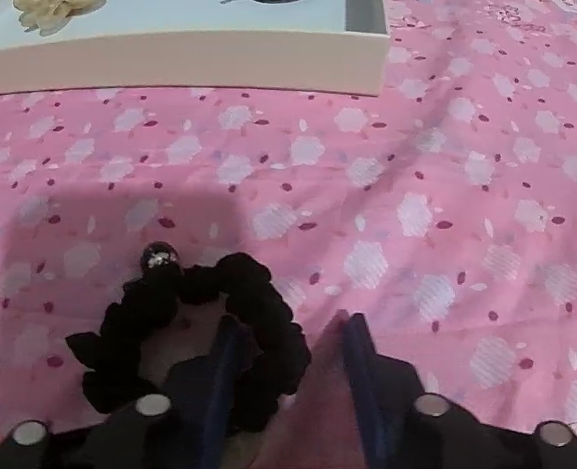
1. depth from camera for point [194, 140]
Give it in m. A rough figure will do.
That's 0.18m.
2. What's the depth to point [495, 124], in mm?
Maybe 177mm.
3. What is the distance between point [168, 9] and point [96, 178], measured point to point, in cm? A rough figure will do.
About 15cm, straight-line.
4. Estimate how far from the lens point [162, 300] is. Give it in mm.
125mm, roughly.
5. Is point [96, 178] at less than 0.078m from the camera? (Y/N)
N
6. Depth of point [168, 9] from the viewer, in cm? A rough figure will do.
Point [168, 9] sits about 25cm away.
